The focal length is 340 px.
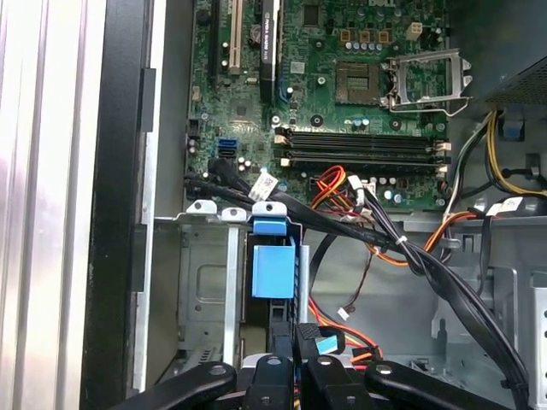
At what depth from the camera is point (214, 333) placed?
0.318 m

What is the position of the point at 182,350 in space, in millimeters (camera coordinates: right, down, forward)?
(-83, 133, 315)

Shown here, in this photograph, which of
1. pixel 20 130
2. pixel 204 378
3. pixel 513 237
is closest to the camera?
pixel 204 378

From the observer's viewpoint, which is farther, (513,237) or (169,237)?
(169,237)

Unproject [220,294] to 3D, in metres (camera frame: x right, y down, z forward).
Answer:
(-0.048, 0.081, 0.321)

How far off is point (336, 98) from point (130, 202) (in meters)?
0.230

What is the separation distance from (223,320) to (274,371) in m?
0.224

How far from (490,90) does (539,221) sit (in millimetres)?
126

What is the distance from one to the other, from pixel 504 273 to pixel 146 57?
0.266m

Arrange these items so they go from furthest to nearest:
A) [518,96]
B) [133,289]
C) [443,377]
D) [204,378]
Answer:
[443,377] → [518,96] → [133,289] → [204,378]

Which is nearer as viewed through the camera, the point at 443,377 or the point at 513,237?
the point at 513,237

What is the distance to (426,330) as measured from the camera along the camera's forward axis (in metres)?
0.327

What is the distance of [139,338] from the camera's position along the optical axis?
15.8cm

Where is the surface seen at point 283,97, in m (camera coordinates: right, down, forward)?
(0.011, -0.102, 0.312)

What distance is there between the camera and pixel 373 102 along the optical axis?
0.319 meters

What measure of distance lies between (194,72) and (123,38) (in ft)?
0.551

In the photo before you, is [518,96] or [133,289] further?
[518,96]

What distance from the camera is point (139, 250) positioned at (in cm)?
15.9

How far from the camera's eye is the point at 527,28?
235 mm

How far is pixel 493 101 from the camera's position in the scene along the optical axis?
290mm

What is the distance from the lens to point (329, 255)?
0.329 meters

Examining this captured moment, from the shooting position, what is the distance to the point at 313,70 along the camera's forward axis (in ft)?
1.059

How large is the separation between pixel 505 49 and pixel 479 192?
5.08 inches
